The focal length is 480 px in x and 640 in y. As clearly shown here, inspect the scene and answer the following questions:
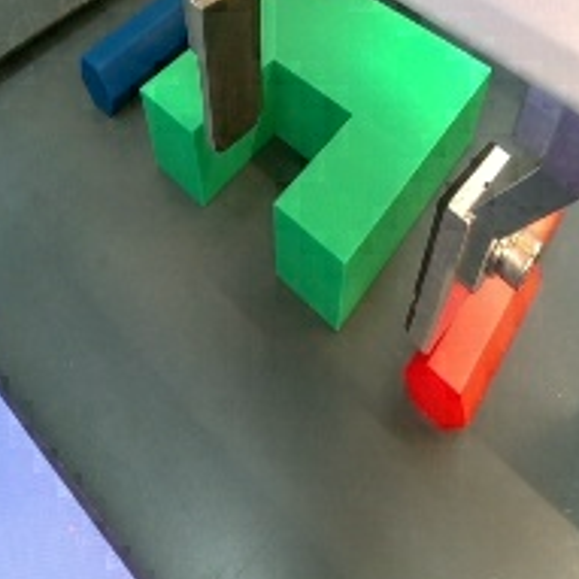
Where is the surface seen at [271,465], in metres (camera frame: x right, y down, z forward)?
(-0.006, 0.042, 0.149)

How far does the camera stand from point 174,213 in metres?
0.20

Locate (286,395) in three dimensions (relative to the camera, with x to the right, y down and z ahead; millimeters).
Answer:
(-1, 27, 160)

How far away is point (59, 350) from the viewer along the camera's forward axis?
16.7 centimetres

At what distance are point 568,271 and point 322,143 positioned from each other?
10.4 cm

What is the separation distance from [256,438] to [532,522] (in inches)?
3.42

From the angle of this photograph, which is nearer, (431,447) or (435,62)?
(431,447)

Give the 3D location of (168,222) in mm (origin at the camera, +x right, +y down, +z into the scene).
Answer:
(-49, -20, 194)

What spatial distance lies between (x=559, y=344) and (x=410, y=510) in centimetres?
7.5

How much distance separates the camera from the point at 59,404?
15.8cm

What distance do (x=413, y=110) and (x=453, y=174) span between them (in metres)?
0.04

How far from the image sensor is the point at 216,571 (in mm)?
135

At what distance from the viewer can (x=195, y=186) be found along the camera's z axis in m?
0.19

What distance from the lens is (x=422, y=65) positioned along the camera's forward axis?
193mm

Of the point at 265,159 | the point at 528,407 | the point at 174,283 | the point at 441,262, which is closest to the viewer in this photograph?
the point at 441,262

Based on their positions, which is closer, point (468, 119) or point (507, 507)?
point (507, 507)

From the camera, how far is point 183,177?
7.74 inches

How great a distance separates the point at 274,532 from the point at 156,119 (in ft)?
0.41

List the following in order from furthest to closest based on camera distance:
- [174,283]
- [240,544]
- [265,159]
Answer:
[265,159] > [174,283] > [240,544]

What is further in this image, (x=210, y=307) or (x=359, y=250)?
(x=210, y=307)

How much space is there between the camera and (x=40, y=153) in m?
0.21

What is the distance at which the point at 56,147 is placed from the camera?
0.701 ft

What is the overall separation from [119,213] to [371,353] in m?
0.11
